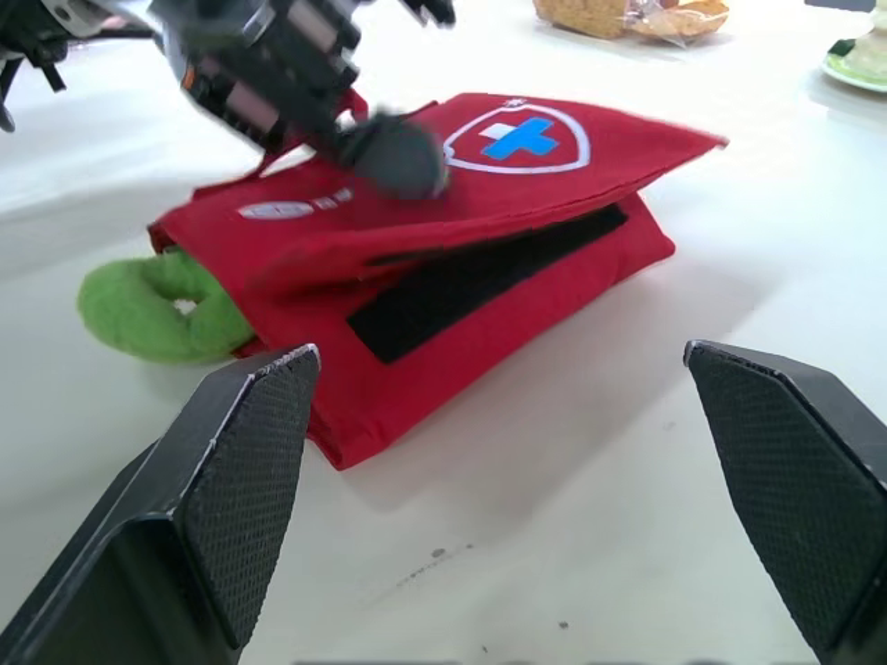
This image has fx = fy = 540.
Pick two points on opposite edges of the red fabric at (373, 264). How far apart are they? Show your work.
True size ≈ 18.3 cm
Endpoints: (242, 354), (602, 109)
Size in the image = √((602 - 242)² + (354 - 109)²) = 435 px
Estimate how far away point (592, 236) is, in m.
0.224
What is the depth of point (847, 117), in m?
0.378
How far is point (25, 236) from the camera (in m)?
0.297
